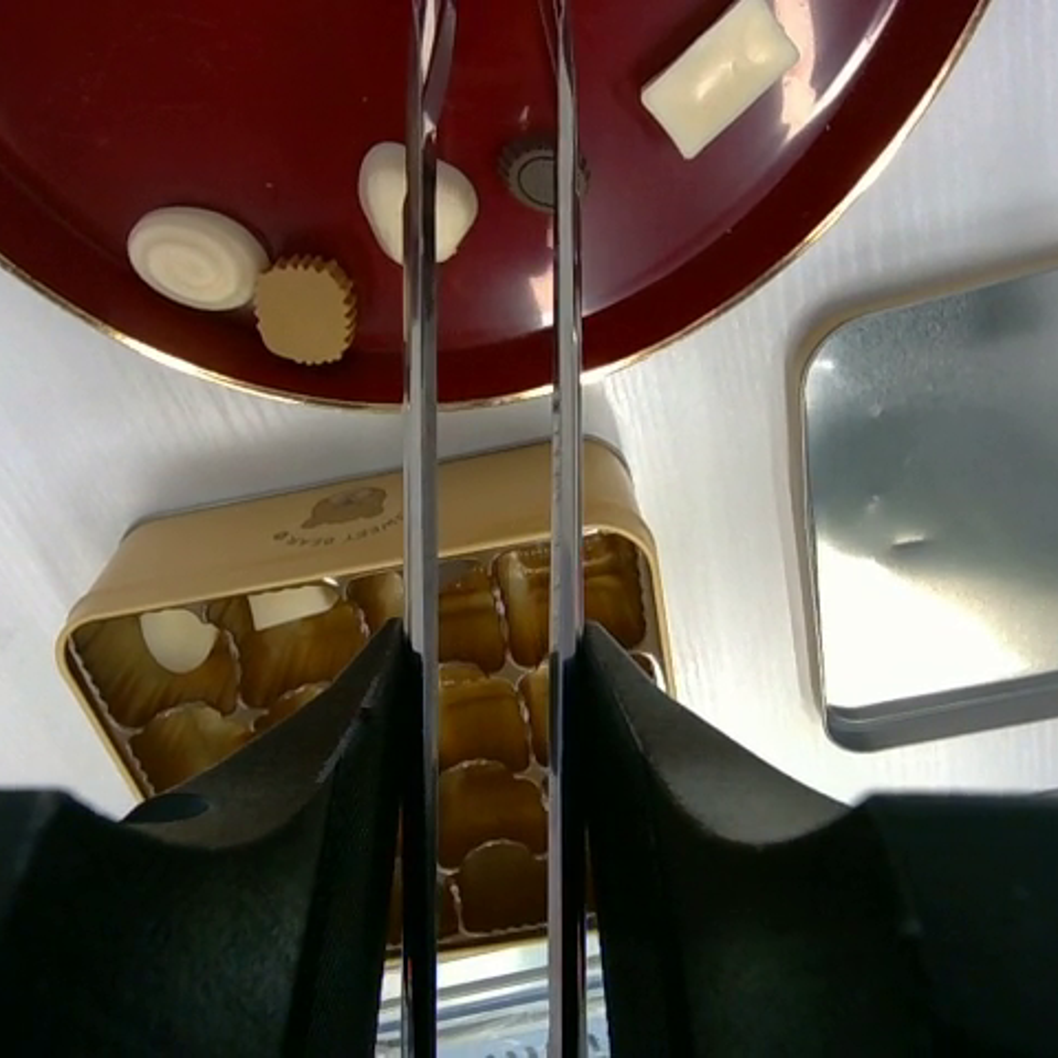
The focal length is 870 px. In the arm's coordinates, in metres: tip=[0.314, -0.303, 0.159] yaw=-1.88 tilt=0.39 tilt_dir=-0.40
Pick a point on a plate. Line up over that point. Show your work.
Plate: at (56, 120)
Going straight down, the gripper lands at: (480, 406)
Gap right in the image ≈ -0.114 m
Gap up in the image ≈ 0.076 m
Image right, in the arm's axes = (cos(yaw), sin(yaw)) = (cos(-1.88), sin(-1.88)) = (-0.304, -0.953)
Image up, in the arm's axes = (-sin(yaw), cos(yaw)) = (0.953, -0.304)
Move = gap right * image right + gap up * image up = -0.114 * (-0.304, -0.953) + 0.076 * (0.953, -0.304) = (0.107, 0.086) m
New position = tip + move = (0.314, -0.303) + (0.107, 0.086) = (0.421, -0.217) m
Length of the move = sqrt(0.107^2 + 0.086^2) = 0.137 m
Lined up already (within 0.02 m)? 0.137 >= 0.02, so no
